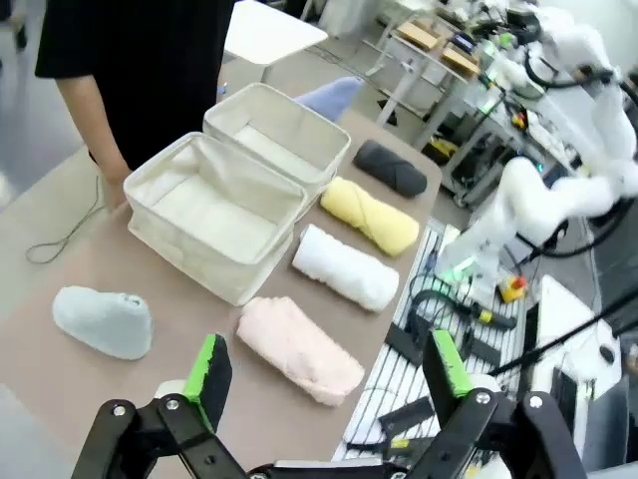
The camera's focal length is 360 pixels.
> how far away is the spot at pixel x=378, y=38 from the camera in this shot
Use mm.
The camera's distance to the spot at pixel x=378, y=38 comes out to 4196 mm.
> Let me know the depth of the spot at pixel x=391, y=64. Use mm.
The spot at pixel x=391, y=64 appears at a camera distance of 3863 mm.
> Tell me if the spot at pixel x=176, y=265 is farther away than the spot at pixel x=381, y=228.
No
